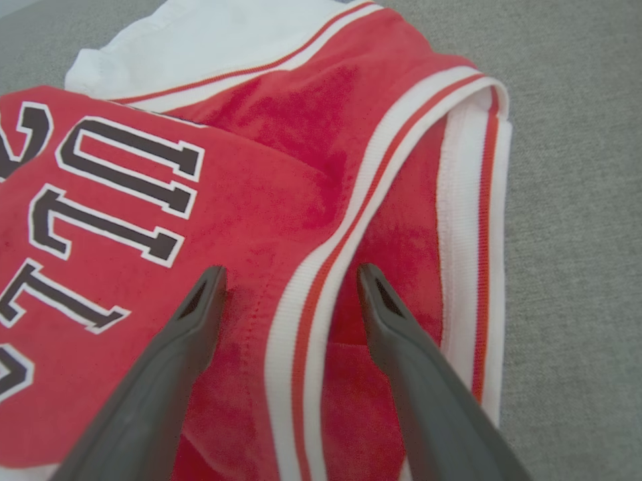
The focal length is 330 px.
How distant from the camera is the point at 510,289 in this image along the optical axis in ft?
0.389

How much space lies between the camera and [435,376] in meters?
0.069

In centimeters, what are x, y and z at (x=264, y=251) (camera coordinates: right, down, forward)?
(-2.0, 0.4, 11.4)

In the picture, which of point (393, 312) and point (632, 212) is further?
point (632, 212)

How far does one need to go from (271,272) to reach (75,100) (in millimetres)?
127

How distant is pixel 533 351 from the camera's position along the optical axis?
0.366 feet

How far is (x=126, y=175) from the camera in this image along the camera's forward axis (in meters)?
0.129

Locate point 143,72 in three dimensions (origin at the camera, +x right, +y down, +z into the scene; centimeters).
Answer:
(-9.4, -8.9, 17.1)

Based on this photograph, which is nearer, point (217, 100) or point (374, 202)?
point (374, 202)

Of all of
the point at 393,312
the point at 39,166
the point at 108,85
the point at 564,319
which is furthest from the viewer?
the point at 108,85

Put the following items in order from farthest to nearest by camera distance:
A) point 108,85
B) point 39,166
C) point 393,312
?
point 108,85 → point 39,166 → point 393,312

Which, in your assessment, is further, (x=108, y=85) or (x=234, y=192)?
(x=108, y=85)

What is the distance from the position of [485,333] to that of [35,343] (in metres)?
0.161

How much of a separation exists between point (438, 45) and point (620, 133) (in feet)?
0.279

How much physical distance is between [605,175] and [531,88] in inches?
1.86

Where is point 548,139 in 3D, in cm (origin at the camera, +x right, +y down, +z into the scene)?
(9.1, -4.0, 13.6)

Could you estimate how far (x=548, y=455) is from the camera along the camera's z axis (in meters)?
0.102

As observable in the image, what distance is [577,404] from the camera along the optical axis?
0.345 ft

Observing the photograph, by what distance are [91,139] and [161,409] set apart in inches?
4.84

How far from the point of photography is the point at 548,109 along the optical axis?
14.1 cm

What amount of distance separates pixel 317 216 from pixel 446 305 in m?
0.056

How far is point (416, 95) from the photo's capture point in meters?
0.116

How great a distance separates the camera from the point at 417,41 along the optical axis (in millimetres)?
144
